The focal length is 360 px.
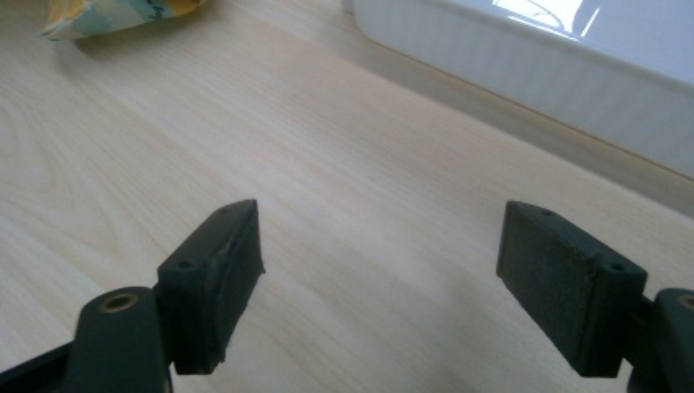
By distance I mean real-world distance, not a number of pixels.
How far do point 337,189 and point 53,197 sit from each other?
12.0cm

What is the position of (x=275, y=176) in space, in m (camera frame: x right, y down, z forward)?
(-0.029, -0.008, 0.146)

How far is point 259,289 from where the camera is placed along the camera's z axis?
0.416ft

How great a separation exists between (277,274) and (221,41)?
0.417ft

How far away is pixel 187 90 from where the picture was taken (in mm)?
169

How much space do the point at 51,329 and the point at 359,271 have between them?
11.0 centimetres

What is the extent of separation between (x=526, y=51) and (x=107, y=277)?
0.176m

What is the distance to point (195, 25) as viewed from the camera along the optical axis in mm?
190

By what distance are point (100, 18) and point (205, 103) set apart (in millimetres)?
70

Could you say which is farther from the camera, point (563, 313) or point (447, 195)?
point (447, 195)

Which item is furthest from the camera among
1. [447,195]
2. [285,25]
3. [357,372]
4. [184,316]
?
[285,25]

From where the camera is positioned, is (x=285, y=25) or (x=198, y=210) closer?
(x=198, y=210)

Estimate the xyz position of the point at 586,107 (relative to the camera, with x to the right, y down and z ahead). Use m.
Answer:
(0.092, -0.034, 0.135)

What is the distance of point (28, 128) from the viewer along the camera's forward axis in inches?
6.49

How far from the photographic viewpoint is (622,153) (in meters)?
0.143

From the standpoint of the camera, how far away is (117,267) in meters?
0.133

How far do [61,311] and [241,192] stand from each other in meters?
0.076

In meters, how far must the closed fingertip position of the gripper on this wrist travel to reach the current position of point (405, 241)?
0.025

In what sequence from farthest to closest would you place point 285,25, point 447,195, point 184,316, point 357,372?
point 285,25 > point 447,195 > point 357,372 > point 184,316

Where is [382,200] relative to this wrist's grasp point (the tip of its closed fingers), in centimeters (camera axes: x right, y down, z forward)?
(0.5, -0.5, 2.7)

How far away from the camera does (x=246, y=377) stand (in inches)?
4.50

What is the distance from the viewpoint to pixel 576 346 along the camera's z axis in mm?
70

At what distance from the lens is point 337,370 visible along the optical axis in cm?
11.4

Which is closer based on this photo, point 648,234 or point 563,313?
point 563,313

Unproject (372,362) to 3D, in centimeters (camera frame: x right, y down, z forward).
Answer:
(0.8, 5.4, 11.4)

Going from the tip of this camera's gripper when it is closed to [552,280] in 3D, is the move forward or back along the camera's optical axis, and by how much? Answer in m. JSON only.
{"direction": "back", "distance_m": 0.035}

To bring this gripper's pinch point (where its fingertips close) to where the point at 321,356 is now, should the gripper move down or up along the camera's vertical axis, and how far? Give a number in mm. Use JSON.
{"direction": "down", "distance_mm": 46}
